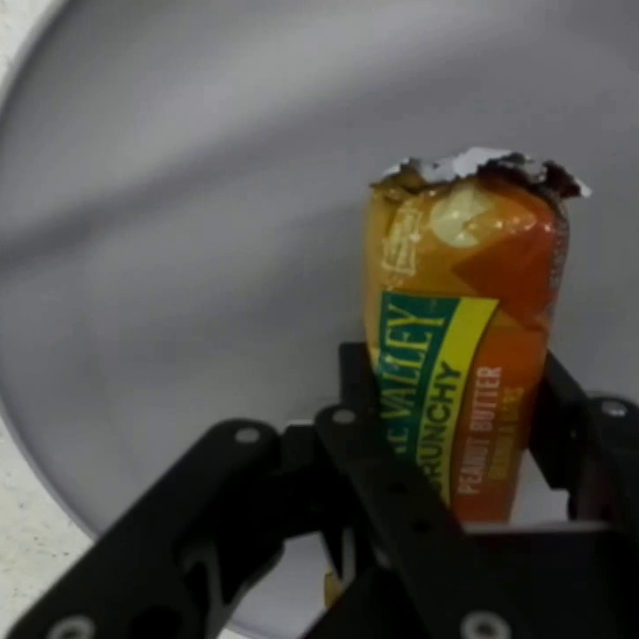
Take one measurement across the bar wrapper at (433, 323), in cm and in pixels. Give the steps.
True size: about 4.0 cm
Edges: (364, 307), (545, 351)
Size in the image = sqrt((545 - 364)^2 + (351 - 307)^2) = 186 px
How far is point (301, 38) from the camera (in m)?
0.164
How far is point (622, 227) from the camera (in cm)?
17.8
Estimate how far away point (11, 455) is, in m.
0.244
